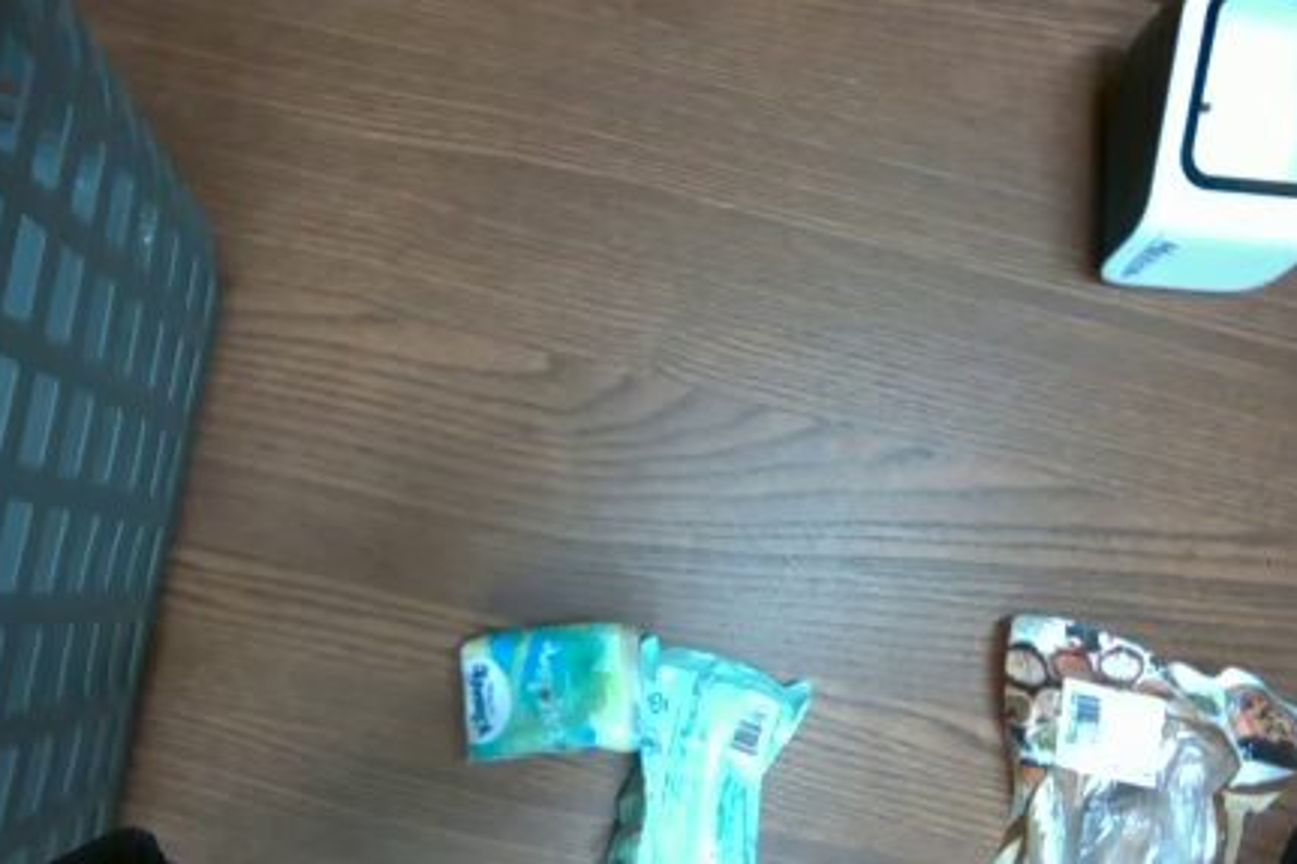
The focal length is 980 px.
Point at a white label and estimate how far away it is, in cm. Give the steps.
Location: (1111, 717)
Opposite edges: (1061, 722), (1164, 745)
Apparent span = √((1164 - 1061)² + (745 - 722)²) = 106 px
Actual span ≈ 5.0 cm
Distance = focal length × actual span / apparent span = 980 × 5.0 / 106 = 46.2 cm
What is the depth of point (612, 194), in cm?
46.0
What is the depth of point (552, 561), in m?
0.447
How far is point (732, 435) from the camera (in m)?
0.459
